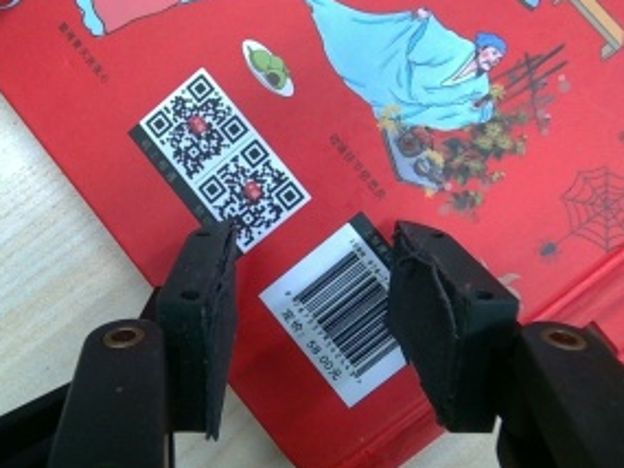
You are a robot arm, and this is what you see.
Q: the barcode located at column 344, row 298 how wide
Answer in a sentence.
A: That'd be about 0.8 inches.
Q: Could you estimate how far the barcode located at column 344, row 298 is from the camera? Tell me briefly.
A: Maybe 3.8 inches.
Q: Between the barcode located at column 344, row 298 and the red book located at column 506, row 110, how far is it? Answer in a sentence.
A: It's about 2.0 inches.
